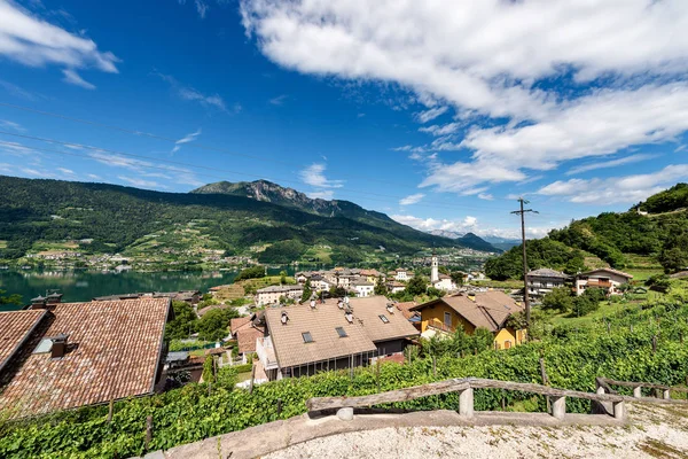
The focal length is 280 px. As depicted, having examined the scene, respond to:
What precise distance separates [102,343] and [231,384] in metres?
6.50

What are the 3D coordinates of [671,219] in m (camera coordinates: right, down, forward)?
(81.41, -2.42, 69.00)

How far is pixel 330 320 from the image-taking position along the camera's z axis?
2316cm

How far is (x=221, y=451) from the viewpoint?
13.0ft

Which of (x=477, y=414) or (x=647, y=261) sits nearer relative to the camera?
(x=477, y=414)

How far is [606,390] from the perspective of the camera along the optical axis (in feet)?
22.4

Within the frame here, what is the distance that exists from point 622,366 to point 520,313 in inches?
602

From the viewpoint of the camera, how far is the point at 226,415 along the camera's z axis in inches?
384

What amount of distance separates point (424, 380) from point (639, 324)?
1678 cm

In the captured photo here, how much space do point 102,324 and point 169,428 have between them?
31.4ft

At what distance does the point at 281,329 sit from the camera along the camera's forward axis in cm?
2095

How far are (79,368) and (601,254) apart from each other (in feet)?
302

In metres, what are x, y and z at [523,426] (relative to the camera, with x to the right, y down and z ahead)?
(3.31, 3.63, 5.12)

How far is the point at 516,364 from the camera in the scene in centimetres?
1148

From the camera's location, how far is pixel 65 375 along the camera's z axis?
11.4 m

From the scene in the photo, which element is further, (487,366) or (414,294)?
(414,294)

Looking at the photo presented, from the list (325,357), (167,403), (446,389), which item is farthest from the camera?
(325,357)

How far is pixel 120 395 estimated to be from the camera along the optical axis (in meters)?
11.3

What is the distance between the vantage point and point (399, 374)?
13.1 meters

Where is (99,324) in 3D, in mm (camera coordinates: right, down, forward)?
(-12359, 4776, 14008)

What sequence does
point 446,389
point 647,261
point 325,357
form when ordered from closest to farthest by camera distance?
point 446,389
point 325,357
point 647,261

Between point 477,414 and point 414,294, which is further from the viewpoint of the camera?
point 414,294

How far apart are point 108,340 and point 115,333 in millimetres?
456
